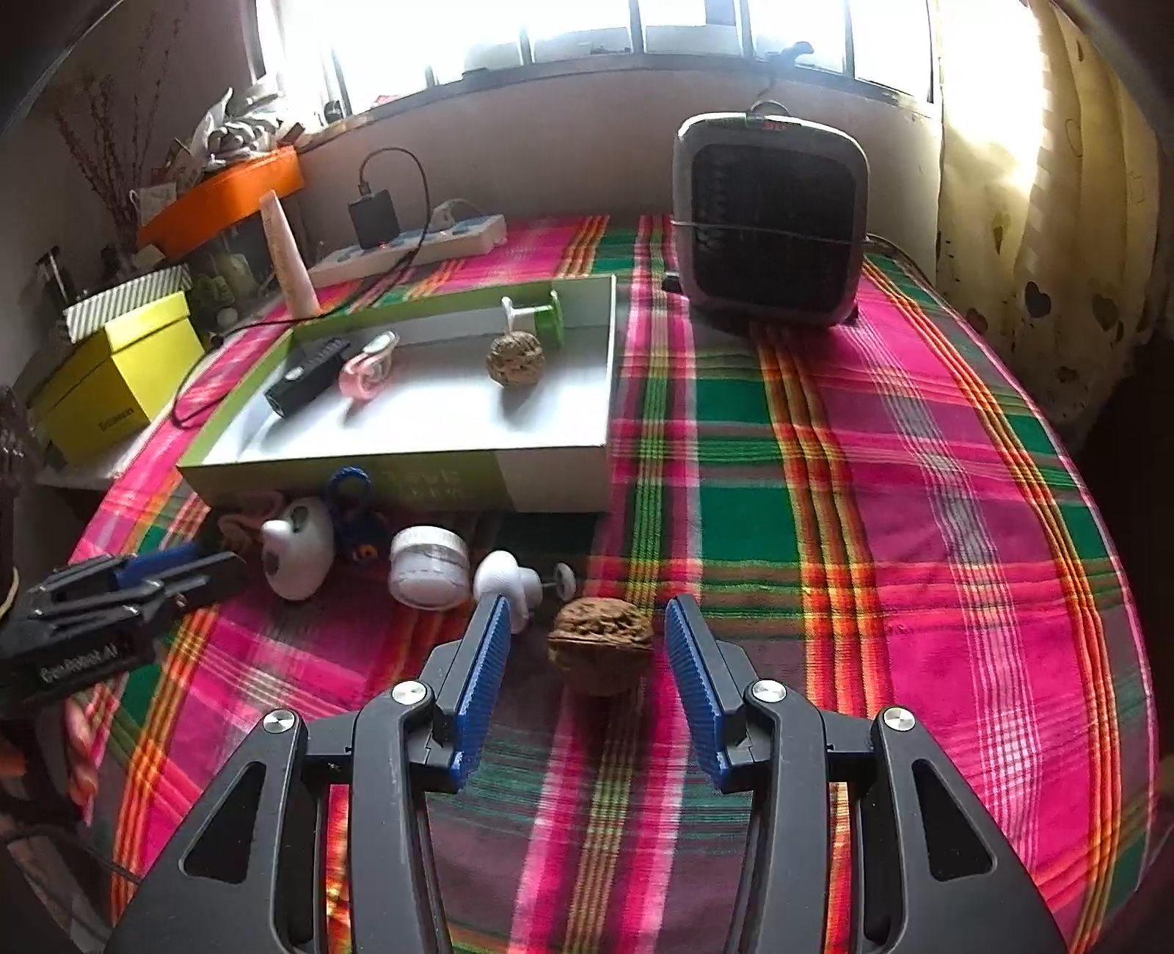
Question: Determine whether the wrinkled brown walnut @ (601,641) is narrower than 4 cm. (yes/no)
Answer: yes

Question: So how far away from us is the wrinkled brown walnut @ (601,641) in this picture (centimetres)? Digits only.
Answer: 11.6

